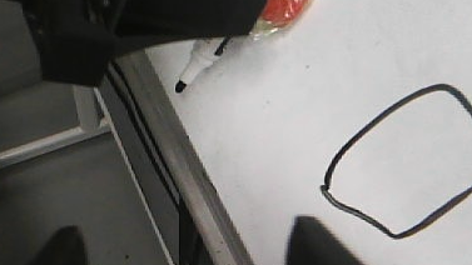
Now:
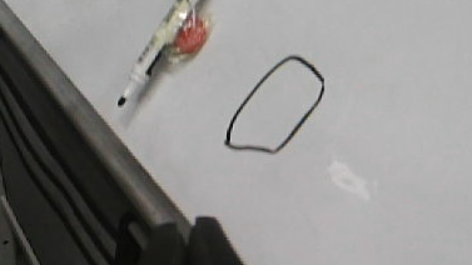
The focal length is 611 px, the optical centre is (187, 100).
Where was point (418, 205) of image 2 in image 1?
out of view
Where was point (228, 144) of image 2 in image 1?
[326, 193]
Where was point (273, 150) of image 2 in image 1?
[394, 233]
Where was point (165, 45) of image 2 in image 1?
hidden
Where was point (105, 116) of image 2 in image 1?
[162, 78]
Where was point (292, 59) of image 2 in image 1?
[445, 90]
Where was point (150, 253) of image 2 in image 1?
on the gripper
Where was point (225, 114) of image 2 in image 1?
[327, 143]
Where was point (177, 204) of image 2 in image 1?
[249, 252]
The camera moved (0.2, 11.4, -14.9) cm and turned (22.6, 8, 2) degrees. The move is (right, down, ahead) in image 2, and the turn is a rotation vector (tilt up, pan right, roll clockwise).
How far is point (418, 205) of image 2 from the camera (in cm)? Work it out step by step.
In image 1: out of view, so can't triangulate
Depth: about 30.0 cm
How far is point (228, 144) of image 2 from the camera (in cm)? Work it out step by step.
In image 1: (326, 193)
Lens distortion: small
Without the rotation = (326, 193) rotated by (-22.6, -8, -2) degrees = (260, 461)
Shift in y = 461 - 144 = 317 px
Pixels from centre = 461 - 100 = 361 px
Depth = (focal length * move down - pixels from centre * move ahead) / shift = (611 * 11.4 - 361 * (-14.9)) / 317 = (6965.4 - (-5378.9)) / 317 = 12344.3 / 317 = 38.9 cm
